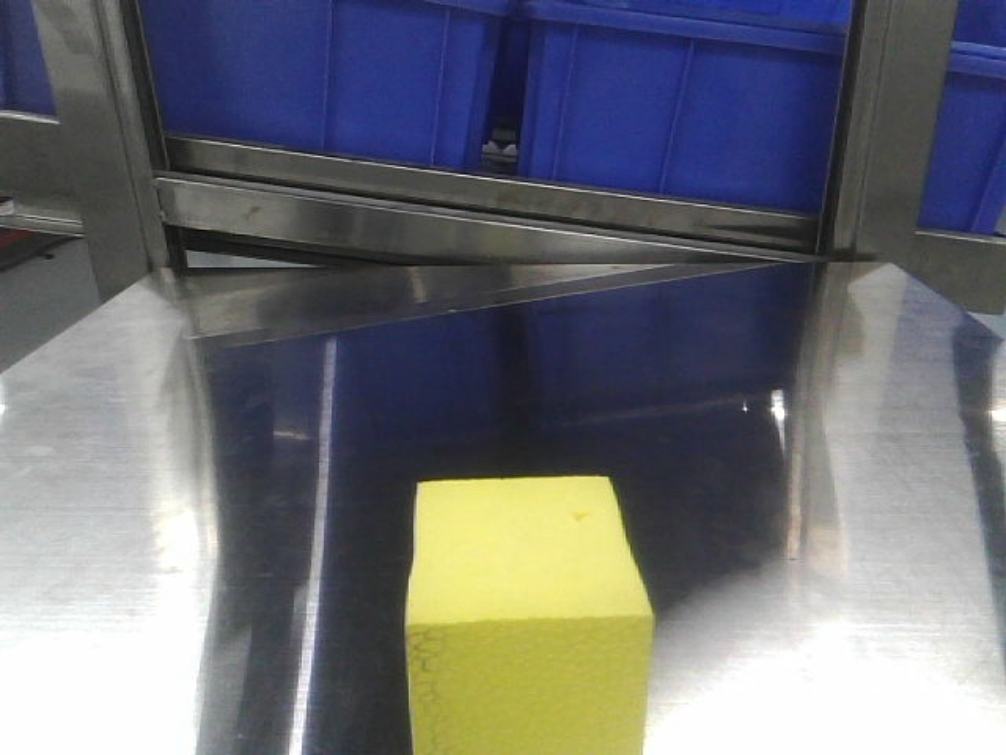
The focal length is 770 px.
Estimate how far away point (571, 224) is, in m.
0.697
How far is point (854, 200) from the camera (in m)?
0.637
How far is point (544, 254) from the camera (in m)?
0.667
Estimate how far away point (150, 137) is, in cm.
66.1
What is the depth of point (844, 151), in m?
0.629
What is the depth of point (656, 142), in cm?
69.9
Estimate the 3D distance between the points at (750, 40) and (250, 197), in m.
0.444
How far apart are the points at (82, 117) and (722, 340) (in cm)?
59.7
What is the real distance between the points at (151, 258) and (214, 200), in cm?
7.6
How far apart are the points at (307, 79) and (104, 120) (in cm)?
17.3
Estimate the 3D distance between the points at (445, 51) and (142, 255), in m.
0.315
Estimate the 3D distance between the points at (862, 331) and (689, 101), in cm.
25.2
